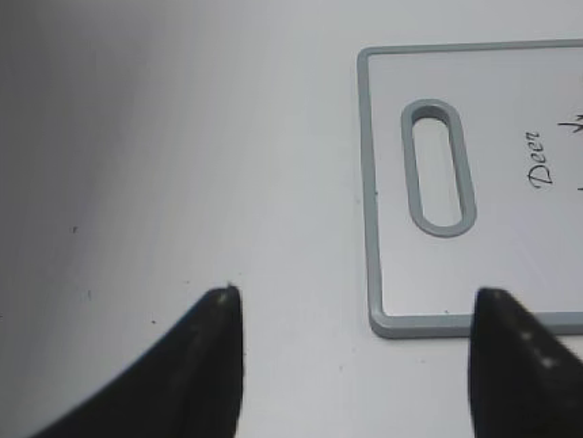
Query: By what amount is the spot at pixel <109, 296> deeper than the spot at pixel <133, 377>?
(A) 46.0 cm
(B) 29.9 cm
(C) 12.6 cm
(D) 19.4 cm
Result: (B) 29.9 cm
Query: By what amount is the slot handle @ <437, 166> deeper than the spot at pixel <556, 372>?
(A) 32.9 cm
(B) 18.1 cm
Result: (A) 32.9 cm
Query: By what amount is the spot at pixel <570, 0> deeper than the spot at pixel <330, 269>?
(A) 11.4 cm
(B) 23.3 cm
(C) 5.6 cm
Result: (A) 11.4 cm
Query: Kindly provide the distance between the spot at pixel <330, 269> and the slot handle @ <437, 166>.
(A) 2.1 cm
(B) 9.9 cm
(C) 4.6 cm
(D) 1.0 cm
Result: (B) 9.9 cm
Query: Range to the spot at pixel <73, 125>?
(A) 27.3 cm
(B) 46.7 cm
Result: (B) 46.7 cm
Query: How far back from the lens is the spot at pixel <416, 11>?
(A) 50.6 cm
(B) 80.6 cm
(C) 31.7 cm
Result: (A) 50.6 cm
